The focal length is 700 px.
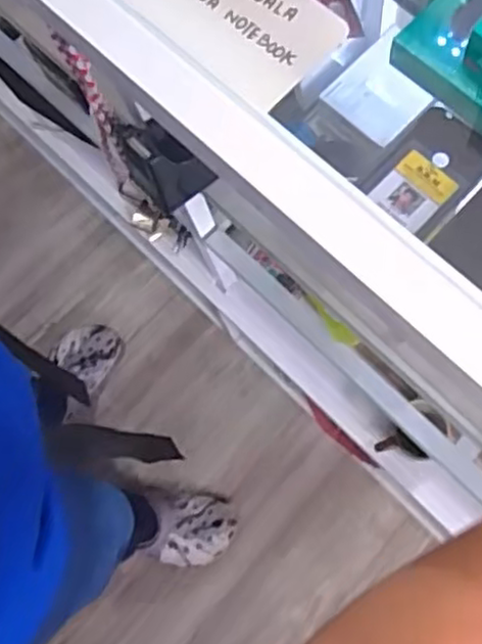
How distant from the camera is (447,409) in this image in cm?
58.3

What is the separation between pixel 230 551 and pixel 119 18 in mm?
1086

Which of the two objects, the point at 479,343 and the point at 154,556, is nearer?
the point at 479,343

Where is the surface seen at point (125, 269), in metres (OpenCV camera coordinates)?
(-0.229, -0.114, 1.452)

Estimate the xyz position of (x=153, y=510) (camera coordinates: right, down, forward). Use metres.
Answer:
(-0.141, 0.306, 1.290)

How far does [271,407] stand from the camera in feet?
4.492

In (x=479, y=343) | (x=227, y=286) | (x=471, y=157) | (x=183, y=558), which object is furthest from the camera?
(x=183, y=558)

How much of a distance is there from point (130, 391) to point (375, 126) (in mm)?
749

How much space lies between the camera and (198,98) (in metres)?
0.375

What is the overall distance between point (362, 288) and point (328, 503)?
1.020 metres

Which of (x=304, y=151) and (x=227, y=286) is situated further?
(x=227, y=286)

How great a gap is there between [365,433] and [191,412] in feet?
1.442

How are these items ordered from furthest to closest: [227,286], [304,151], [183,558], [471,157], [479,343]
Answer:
[183,558], [227,286], [471,157], [304,151], [479,343]

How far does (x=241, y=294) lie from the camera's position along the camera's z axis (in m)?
1.111

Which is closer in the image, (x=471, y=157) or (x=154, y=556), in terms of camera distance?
(x=471, y=157)

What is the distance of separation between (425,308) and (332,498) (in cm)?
102.2

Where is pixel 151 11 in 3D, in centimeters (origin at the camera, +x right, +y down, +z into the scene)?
(-5.4, -18.5, 40.2)

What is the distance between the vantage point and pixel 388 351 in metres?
0.603

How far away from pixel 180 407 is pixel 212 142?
1.057m

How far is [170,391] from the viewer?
1393 mm

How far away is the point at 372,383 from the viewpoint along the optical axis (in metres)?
0.863

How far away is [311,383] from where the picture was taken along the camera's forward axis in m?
1.091

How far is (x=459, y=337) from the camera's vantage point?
0.335 metres
